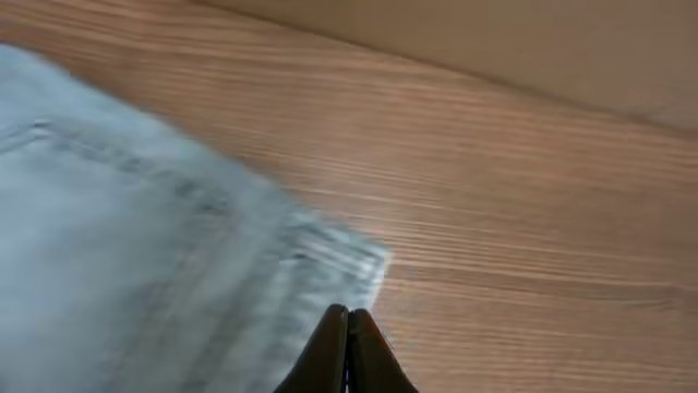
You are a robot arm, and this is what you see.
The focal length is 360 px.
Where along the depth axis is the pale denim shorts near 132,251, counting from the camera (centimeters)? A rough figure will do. approximately 21 centimeters
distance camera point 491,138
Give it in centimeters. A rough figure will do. approximately 30 centimeters
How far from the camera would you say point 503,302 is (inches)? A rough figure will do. approximately 11 inches
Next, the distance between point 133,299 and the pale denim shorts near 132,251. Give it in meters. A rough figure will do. approximately 0.03 meters
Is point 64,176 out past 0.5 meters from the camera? no
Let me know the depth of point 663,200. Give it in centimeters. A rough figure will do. approximately 35 centimeters
